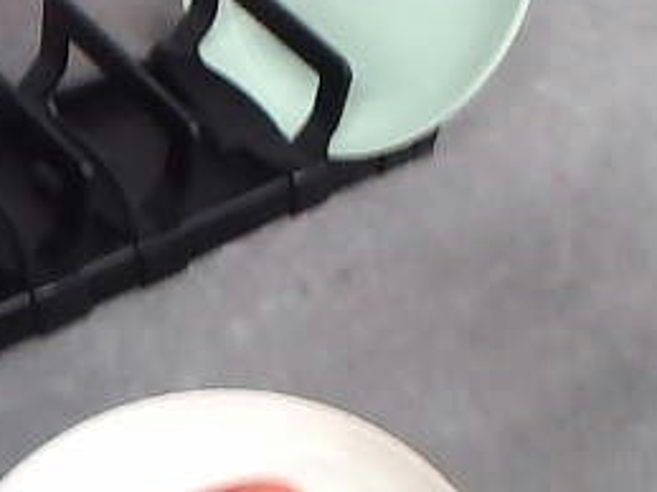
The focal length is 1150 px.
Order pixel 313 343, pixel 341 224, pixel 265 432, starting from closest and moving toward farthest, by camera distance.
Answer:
pixel 265 432 < pixel 313 343 < pixel 341 224

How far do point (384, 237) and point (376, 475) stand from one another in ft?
0.520

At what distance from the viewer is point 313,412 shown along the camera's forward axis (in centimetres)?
47.4

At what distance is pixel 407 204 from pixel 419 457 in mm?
161

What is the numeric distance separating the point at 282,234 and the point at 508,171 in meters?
0.145

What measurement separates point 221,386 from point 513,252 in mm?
180

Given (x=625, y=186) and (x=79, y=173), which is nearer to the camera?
(x=79, y=173)

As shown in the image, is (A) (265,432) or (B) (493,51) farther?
(B) (493,51)

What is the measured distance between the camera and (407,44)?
0.592m

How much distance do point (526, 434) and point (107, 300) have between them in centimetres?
19.7

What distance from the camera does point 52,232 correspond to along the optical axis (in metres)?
0.504

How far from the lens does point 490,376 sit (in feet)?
1.757

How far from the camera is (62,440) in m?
0.442

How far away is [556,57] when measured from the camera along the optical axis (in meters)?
0.732

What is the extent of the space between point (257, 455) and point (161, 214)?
0.418 ft

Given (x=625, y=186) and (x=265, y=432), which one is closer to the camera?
(x=265, y=432)

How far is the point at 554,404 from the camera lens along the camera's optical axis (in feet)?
1.738

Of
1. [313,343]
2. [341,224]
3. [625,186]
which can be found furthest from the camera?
[625,186]

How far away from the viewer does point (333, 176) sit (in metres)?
0.593

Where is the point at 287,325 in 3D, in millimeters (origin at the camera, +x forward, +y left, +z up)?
(537, 19, -37)

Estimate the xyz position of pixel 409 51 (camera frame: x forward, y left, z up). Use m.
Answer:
(0.590, -0.041, 0.097)

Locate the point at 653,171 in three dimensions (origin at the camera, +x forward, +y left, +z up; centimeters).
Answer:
(66.9, -19.1, 4.5)

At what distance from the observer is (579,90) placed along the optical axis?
2.335 ft
